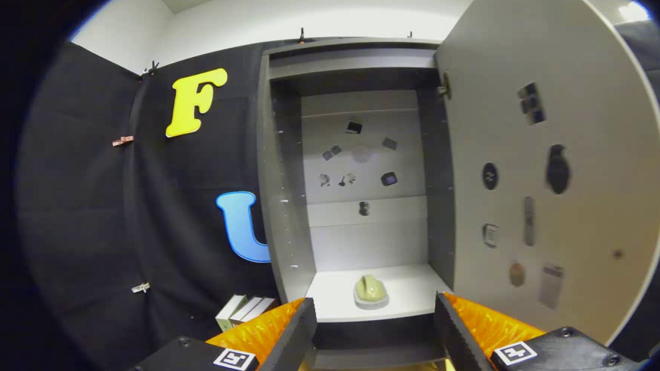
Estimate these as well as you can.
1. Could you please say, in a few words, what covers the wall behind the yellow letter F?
Black fabric or sheeting
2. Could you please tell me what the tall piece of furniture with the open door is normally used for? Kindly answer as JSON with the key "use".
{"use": "storing things"}
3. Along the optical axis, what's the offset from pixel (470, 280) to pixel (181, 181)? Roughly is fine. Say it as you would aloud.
forty-seven centimetres
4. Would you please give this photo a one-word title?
Cupboard
